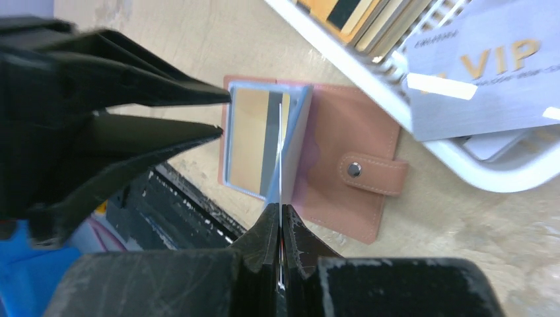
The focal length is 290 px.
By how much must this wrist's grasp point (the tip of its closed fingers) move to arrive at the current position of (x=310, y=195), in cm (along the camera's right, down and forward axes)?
(2.1, 0.0, 7.8)

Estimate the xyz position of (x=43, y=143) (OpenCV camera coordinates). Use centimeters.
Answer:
(-9.4, -0.7, 11.0)

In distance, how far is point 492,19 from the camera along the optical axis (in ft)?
0.41

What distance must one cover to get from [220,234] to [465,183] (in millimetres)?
222

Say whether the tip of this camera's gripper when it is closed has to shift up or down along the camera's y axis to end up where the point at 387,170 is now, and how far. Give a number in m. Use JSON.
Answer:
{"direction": "up", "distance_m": 0.021}

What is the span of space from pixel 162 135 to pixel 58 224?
7.5cm

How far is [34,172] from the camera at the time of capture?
10.6 centimetres

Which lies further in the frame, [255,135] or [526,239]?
[255,135]

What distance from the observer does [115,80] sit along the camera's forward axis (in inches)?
4.51

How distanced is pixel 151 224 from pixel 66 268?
0.26m

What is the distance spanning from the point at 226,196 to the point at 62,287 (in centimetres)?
25.8

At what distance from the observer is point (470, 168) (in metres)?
0.13

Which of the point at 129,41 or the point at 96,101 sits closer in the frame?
the point at 96,101

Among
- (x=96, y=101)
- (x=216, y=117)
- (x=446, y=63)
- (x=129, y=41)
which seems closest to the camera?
(x=96, y=101)

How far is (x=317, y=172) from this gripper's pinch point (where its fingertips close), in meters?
0.08

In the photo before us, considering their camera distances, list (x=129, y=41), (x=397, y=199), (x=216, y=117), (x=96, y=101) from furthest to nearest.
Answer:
(x=216, y=117), (x=397, y=199), (x=129, y=41), (x=96, y=101)

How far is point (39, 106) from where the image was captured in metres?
0.09

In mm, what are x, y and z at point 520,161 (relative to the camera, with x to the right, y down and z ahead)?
(102, 0, 123)

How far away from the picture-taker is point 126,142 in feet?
0.49

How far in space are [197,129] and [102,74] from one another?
8.5cm

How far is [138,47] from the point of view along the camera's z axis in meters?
0.17

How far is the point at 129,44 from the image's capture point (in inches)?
6.44

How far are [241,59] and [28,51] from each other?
0.18 metres

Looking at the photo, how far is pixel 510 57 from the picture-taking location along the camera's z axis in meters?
0.12

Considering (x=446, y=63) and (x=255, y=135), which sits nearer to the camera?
(x=446, y=63)

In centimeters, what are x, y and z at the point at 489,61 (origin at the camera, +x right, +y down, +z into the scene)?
(9.0, -4.5, 12.5)

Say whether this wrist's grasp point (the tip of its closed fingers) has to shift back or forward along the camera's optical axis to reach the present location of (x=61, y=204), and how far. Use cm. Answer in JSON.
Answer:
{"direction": "back", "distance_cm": 4.2}
